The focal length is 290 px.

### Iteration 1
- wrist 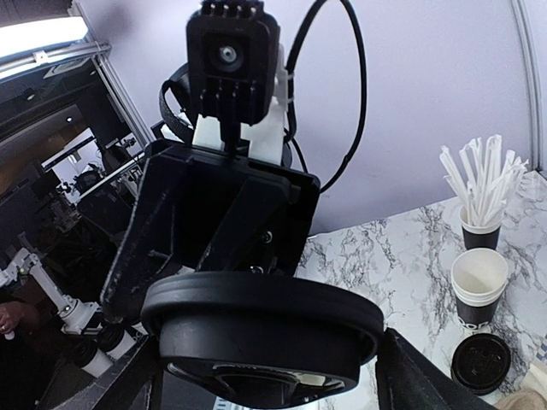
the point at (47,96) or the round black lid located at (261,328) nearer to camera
the round black lid located at (261,328)
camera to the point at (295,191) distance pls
~14.8 centimeters
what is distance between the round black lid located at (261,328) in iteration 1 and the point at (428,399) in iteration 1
~4.7 centimeters

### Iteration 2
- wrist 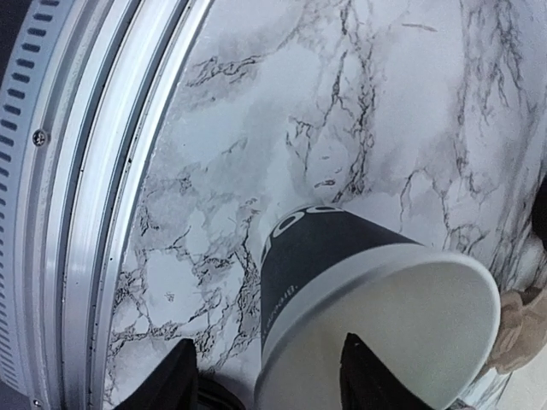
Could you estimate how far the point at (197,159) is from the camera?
~15.8 centimeters
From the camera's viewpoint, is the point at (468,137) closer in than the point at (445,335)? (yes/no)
no
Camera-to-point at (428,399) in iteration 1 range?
~5.4 centimeters
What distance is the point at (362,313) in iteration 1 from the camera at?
~7.4 centimeters

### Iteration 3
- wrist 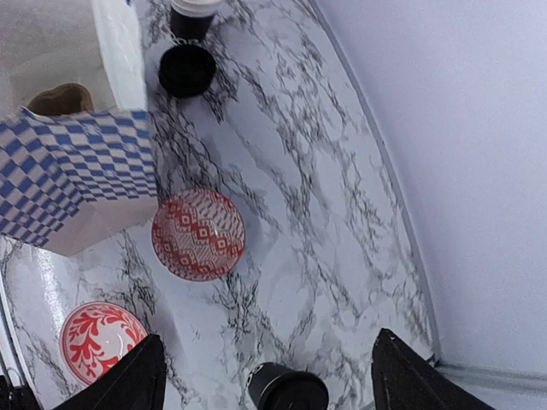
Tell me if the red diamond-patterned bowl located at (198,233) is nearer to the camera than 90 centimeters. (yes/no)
yes
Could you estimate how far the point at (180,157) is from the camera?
~42.7 centimeters
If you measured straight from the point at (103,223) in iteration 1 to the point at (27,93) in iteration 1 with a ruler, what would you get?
~233.7 centimeters
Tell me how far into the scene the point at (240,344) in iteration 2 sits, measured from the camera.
~19.2 centimeters

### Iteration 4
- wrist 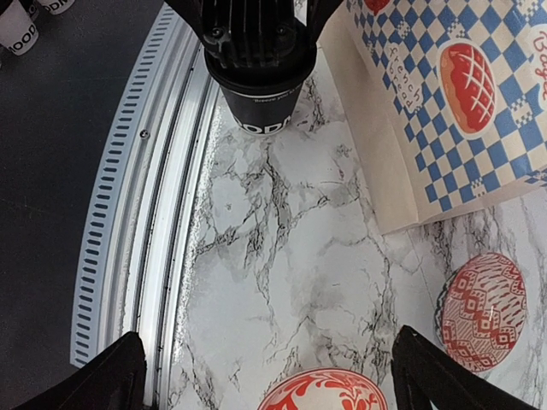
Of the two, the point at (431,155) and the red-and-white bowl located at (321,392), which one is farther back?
the red-and-white bowl located at (321,392)

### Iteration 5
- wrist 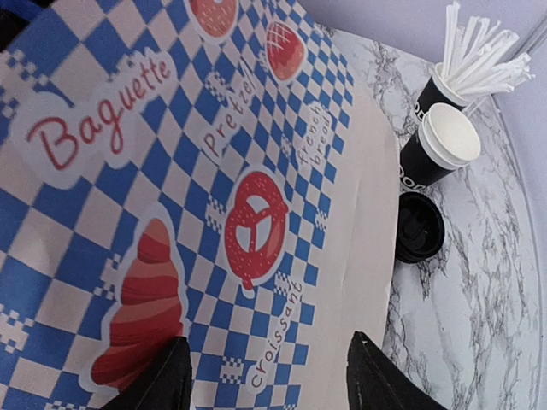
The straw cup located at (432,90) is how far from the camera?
~41.3 centimeters
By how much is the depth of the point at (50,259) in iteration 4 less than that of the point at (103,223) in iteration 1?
178.8 centimeters
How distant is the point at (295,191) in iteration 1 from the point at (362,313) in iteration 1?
~8.3 centimeters
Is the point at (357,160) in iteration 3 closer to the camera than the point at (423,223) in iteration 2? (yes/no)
no
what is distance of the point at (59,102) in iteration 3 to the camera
~33.4 centimeters
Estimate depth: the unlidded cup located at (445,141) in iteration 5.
~31.2 centimeters
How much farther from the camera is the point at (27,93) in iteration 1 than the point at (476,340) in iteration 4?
240.3 centimeters
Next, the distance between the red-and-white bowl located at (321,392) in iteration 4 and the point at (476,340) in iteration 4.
~17.6 centimeters
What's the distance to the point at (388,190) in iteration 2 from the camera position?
~17.5 centimeters
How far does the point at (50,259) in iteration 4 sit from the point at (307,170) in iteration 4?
~31.6 centimeters
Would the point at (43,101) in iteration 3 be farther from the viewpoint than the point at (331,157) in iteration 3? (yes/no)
no
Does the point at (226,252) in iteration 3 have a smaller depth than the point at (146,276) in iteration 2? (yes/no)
no
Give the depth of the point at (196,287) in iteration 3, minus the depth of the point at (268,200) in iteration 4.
9.7 centimeters
